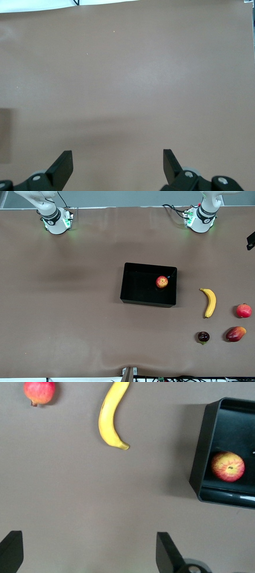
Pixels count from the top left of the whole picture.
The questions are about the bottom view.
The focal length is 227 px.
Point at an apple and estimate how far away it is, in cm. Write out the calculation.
Pixel: (227, 467)
Edges: (228, 451), (228, 482)
Apparent span = 482 - 451 = 31 px
Physical span: about 7.5 cm
Distance = focal length * physical span / apparent span = 227 * 7.5 / 31 = 54.9 cm
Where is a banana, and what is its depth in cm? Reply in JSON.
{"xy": [112, 413], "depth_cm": 57.2}
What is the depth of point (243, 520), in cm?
63.8
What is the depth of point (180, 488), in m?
0.632
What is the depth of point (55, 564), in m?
0.707
